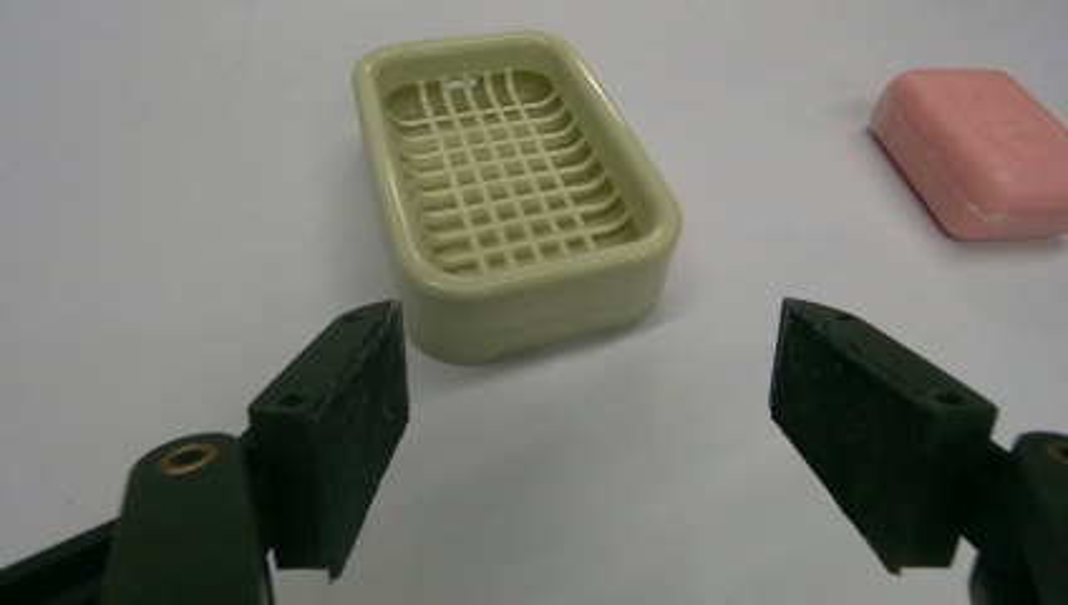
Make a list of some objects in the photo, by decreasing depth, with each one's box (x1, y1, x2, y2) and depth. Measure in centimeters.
pink soap bar: [872, 71, 1068, 239]; 19.5 cm
green plastic soap dish: [353, 33, 680, 363]; 17.9 cm

